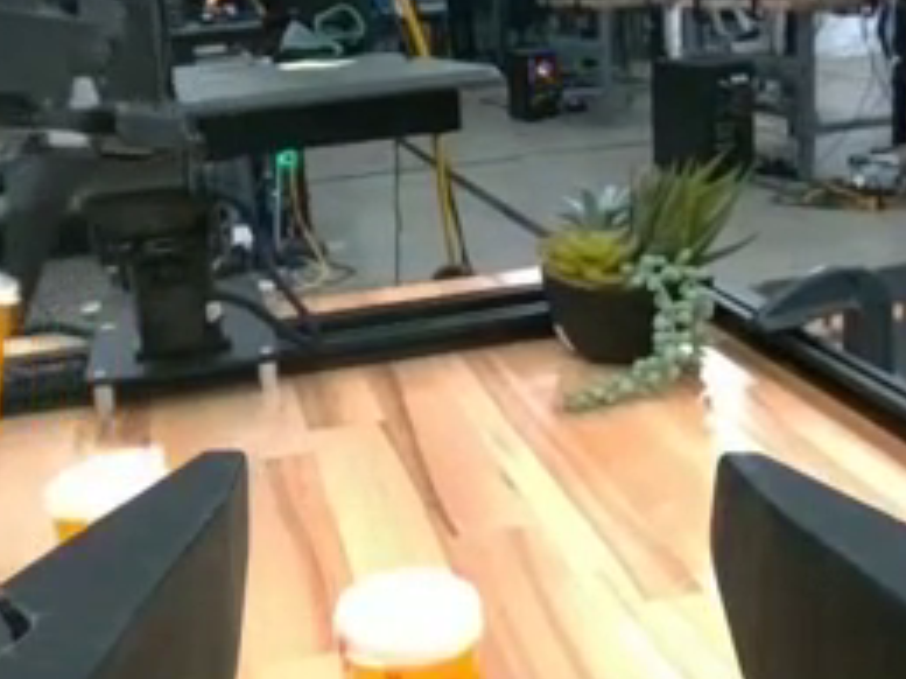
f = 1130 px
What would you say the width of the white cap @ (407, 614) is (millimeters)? Looks like 46 millimeters.
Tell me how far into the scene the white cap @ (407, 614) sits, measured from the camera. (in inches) 13.8 inches.
